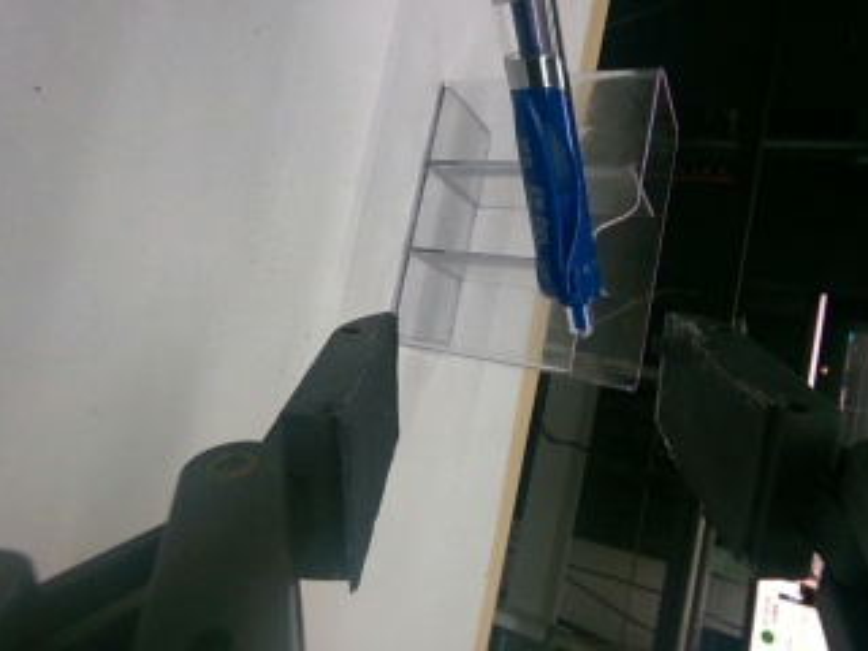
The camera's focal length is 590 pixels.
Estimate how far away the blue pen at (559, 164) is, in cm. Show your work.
Physical span: about 1.2 cm
Endpoints: (521, 171), (582, 161)
Span in pixels = sqrt((582 - 521)^2 + (171 - 161)^2) = 62 px
Distance = focal length * physical span / span in pixels = 590 * 1.2 / 62 = 11.4 cm
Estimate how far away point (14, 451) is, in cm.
13.3
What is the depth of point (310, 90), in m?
0.201
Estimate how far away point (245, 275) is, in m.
0.186
